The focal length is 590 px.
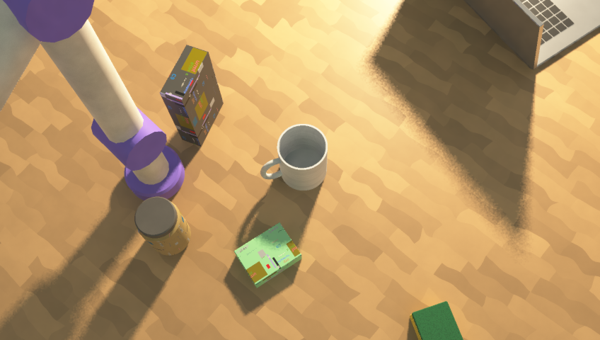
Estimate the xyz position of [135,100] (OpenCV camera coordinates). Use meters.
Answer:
(-0.312, -0.132, 1.128)

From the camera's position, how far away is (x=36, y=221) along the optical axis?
1.039 m

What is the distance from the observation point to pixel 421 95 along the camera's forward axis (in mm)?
1116

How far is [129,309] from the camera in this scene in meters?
0.977

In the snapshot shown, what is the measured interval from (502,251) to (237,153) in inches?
19.29

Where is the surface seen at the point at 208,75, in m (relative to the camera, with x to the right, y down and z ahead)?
(-0.154, -0.159, 0.997)

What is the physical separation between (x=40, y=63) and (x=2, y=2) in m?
0.628

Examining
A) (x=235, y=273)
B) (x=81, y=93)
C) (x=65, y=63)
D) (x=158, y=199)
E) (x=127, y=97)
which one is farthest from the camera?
(x=235, y=273)

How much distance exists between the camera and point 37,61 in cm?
116.7

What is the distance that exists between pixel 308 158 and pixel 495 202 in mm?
335

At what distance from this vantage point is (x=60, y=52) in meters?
0.656

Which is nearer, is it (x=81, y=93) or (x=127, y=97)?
(x=81, y=93)

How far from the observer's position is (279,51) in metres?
1.162

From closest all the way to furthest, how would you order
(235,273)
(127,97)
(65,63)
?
(65,63) → (127,97) → (235,273)

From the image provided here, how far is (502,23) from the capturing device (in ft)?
3.562

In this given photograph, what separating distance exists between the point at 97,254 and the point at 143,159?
8.68 inches

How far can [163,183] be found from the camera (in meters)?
1.023

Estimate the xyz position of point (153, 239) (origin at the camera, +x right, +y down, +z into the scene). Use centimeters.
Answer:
(-22.8, 10.7, 92.2)

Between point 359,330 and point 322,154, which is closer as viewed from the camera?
point 359,330

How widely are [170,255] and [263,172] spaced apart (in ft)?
0.694

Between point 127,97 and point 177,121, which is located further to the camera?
point 177,121

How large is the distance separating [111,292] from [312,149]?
42.1 cm

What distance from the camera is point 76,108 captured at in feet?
3.687
